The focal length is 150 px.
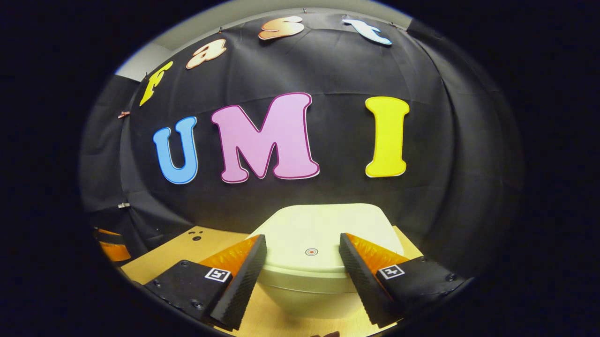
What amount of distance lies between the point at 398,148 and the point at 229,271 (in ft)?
1.73

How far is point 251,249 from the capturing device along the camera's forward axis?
0.350ft

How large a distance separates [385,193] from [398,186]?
2.42 inches

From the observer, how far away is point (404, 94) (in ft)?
1.14

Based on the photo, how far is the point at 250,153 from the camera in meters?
0.46

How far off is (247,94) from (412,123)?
1.845 feet

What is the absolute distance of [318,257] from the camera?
12.9cm

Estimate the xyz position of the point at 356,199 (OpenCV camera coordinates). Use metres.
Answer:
(0.195, 0.104, 0.493)

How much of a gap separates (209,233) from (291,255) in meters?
0.76

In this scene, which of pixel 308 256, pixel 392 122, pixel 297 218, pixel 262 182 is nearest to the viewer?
pixel 308 256

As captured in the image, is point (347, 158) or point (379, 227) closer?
point (379, 227)

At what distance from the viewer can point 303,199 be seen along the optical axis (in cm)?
50.9

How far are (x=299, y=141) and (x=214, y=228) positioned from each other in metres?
0.67

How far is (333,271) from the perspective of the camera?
10.8 centimetres

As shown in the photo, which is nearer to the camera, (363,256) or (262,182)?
(363,256)

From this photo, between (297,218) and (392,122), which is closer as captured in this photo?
(297,218)

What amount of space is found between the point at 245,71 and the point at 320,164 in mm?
463

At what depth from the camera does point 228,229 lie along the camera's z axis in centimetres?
64.4

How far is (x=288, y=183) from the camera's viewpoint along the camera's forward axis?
0.49 m

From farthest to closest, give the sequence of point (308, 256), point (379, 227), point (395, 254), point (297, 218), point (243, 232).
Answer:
1. point (243, 232)
2. point (297, 218)
3. point (379, 227)
4. point (308, 256)
5. point (395, 254)

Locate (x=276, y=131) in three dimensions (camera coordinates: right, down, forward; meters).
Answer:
(-0.071, -0.144, 0.435)

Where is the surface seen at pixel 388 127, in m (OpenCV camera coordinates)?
(0.277, -0.165, 0.392)

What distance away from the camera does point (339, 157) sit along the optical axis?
446 mm
